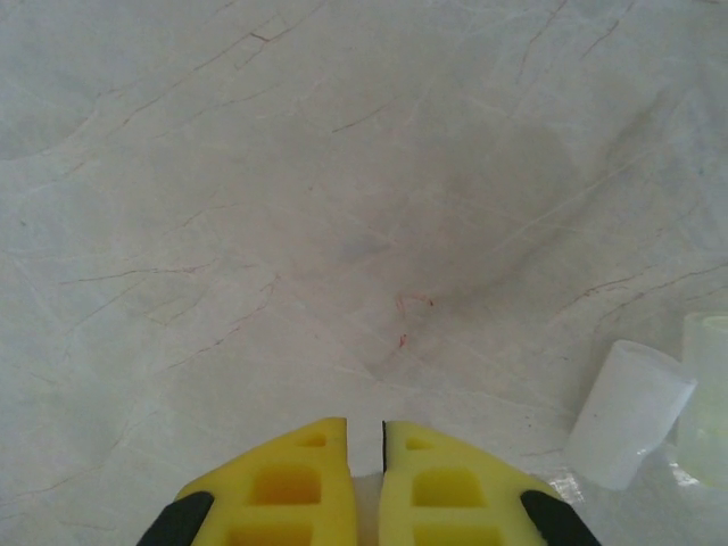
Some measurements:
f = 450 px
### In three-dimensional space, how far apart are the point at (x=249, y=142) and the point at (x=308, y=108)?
1.9 cm.

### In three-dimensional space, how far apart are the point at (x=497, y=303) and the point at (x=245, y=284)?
7.1 cm.

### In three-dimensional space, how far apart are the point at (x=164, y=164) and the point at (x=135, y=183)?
1.2 cm.

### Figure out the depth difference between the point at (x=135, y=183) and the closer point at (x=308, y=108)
2.0 cm.

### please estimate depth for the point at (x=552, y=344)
11.0 cm.

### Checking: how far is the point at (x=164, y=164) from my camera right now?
13.1 cm.

